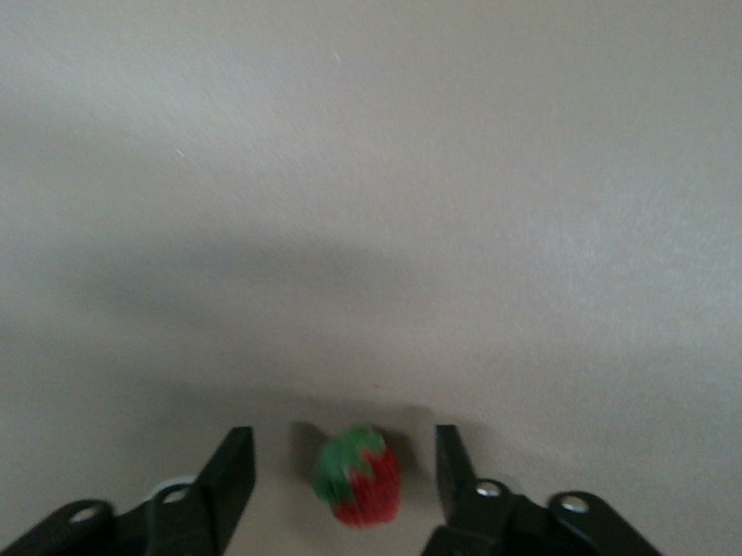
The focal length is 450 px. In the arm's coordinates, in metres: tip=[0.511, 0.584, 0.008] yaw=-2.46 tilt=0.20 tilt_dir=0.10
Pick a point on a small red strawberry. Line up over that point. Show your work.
Small red strawberry: pixel (356, 472)
Spot straight below the gripper: (344, 442)
Offset right in the image ≈ 0.006 m
Offset up in the image ≈ -0.005 m
Image right, in the arm's axes = (cos(yaw), sin(yaw)) = (cos(-2.46), sin(-2.46)) = (-0.777, -0.630)
Image up, in the arm's axes = (-sin(yaw), cos(yaw)) = (0.630, -0.777)
Move = offset right * image right + offset up * image up = 0.006 * (-0.777, -0.630) + (-0.005) * (0.630, -0.777) = (-0.008, 0.000) m
New position = tip + move = (0.511, 0.584) + (-0.008, 0.000) = (0.503, 0.584) m
Distance to move = sqrt((-0.008)^2 + 0.000^2) = 0.008 m
Lined up to begin with (within 0.02 m)? 0.008 < 0.02, so yes
